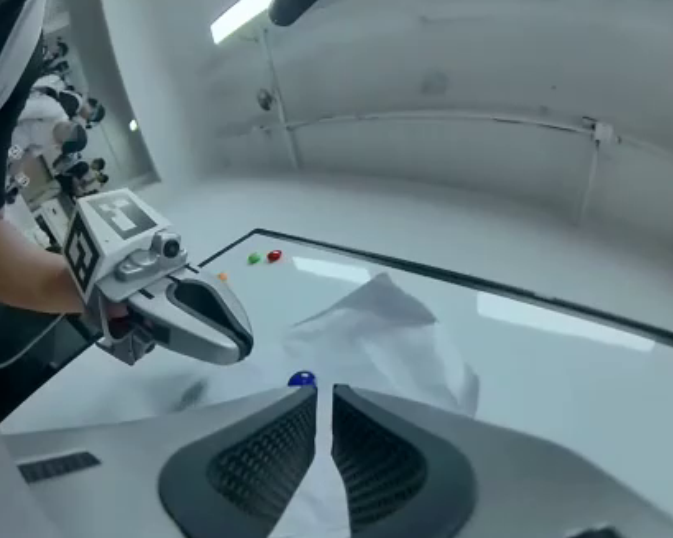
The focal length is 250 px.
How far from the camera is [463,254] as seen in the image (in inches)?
38.56

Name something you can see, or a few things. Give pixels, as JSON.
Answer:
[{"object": "paper", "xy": [385, 318]}, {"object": "magnet", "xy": [301, 380]}]

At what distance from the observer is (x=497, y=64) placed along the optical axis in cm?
105.6

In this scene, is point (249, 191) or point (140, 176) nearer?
point (249, 191)

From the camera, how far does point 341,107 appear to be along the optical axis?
1.844 meters

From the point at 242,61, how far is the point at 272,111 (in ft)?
2.391

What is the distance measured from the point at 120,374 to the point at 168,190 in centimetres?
328.4

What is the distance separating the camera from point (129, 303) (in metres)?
0.157

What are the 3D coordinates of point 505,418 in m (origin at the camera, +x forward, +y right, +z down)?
(0.151, 0.129, 0.113)

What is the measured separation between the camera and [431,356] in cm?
21.3

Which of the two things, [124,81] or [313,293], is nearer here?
[313,293]

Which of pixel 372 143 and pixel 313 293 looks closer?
pixel 313 293

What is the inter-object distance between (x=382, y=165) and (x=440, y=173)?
0.446 meters

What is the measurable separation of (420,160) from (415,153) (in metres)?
0.056

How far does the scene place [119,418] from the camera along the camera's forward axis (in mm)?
216

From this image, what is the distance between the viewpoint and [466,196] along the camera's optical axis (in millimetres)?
1374

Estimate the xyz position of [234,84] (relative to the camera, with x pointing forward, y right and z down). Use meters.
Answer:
(2.302, -1.141, -2.102)

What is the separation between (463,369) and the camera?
0.195 metres
